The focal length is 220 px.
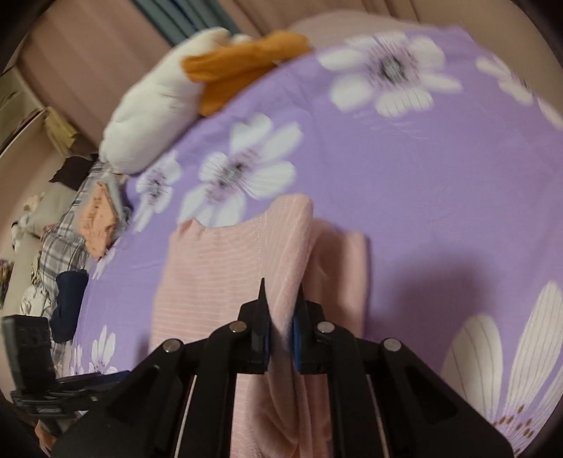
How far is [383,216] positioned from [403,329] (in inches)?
3.70

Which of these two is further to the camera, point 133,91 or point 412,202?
point 133,91

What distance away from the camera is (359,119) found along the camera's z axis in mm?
252

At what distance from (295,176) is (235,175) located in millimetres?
118

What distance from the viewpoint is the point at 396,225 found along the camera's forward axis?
15.9cm

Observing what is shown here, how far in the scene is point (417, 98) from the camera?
8.53 inches

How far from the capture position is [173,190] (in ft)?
1.458

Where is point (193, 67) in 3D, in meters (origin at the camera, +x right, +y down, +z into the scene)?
(-0.165, -0.303, 0.289)

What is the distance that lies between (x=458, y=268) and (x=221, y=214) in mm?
277

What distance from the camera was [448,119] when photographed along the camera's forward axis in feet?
0.577

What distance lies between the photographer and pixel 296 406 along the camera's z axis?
7.8 cm

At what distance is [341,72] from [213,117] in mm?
268

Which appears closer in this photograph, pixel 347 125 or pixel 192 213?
pixel 347 125

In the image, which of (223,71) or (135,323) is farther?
(223,71)

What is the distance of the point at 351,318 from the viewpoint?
0.130 meters

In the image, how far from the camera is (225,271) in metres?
0.175

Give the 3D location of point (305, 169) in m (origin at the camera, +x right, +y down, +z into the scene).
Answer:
(0.027, -0.073, 0.250)

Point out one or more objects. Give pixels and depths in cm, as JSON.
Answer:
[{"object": "bed", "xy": [422, 183], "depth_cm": 16.3}]
